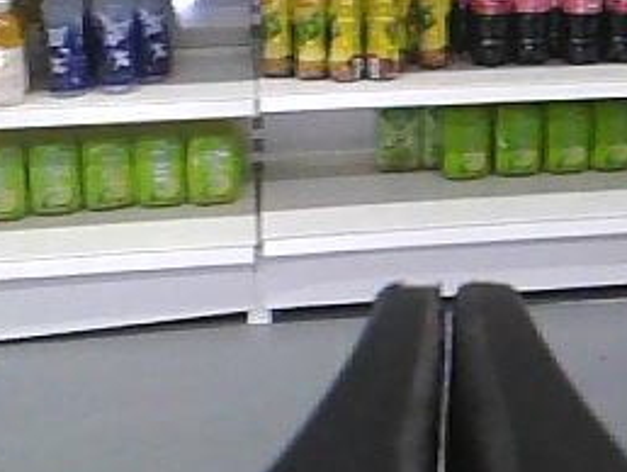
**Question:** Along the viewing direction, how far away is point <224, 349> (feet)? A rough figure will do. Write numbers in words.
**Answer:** Seven feet.

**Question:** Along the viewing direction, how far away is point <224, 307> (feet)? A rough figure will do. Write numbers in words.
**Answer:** Seven feet.

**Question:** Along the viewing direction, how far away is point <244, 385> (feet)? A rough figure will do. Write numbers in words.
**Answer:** Seven feet.

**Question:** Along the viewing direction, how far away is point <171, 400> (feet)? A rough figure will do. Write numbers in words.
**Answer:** Seven feet.

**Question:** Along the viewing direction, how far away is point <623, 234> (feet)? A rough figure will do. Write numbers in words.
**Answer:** Seven feet.

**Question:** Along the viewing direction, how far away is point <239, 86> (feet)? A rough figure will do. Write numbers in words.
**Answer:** Seven feet.

